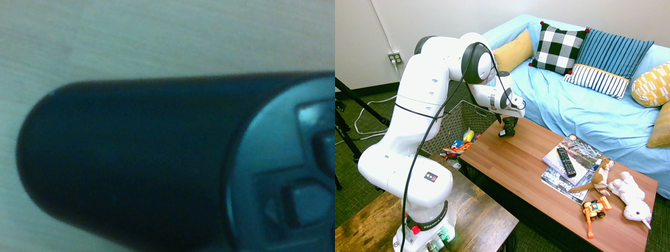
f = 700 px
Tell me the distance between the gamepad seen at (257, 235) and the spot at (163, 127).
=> about 28 mm
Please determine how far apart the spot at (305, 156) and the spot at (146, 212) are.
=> about 33 mm
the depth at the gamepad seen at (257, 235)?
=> about 126 mm
